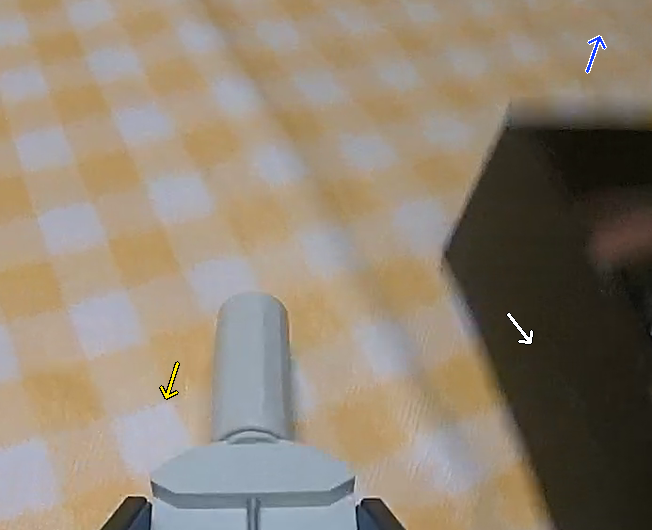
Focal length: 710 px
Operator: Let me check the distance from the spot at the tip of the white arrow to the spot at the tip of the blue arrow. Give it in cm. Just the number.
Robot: 22.8
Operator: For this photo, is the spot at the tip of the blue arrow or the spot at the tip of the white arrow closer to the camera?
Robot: spot at the tip of the white arrow
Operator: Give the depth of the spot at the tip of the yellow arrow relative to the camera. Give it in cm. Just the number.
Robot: 19.1
